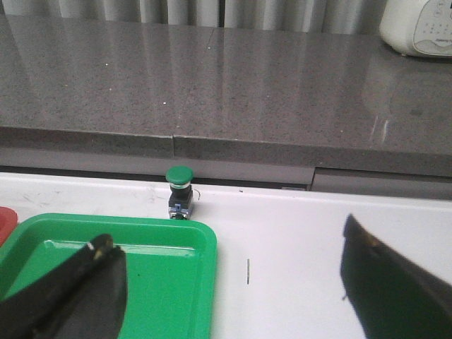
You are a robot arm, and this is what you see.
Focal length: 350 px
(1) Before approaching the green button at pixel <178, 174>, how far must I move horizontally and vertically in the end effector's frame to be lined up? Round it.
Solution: 7 cm left, 12 cm down
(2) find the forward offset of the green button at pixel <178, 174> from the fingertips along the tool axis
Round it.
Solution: About 35 cm
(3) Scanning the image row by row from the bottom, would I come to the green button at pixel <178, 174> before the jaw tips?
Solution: No
